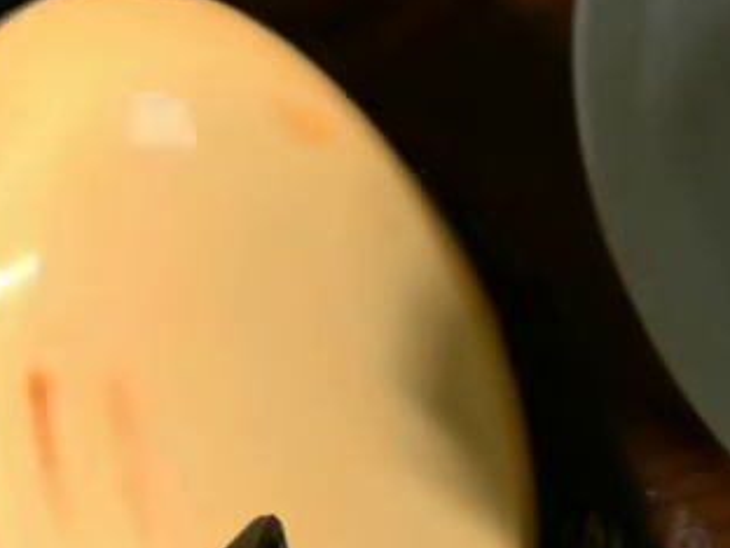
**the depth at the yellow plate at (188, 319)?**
0.169m

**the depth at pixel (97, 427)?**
0.185m

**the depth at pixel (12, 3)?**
0.192m

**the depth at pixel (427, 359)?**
0.140m

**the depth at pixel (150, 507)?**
0.178m

